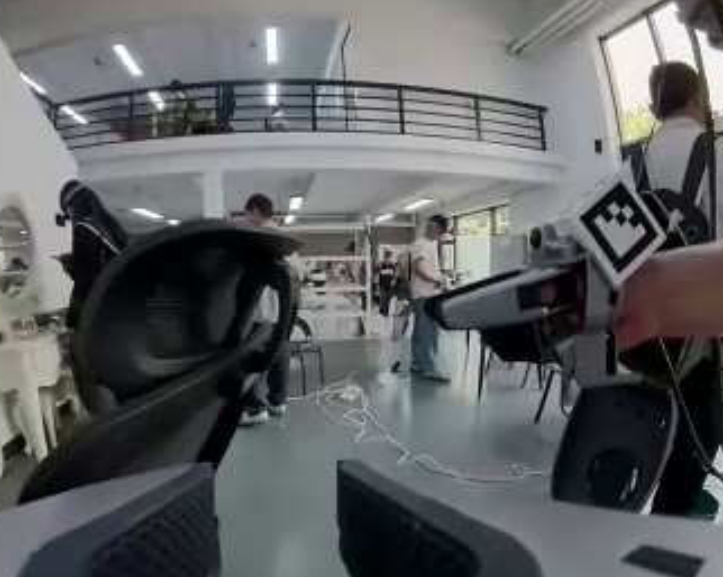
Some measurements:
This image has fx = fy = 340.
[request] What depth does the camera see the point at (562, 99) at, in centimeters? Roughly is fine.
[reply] roughly 523 centimeters
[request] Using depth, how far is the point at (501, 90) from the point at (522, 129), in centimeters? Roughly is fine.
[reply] roughly 82 centimeters
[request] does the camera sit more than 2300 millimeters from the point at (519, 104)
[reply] yes
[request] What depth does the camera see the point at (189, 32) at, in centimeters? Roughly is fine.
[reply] roughly 452 centimeters
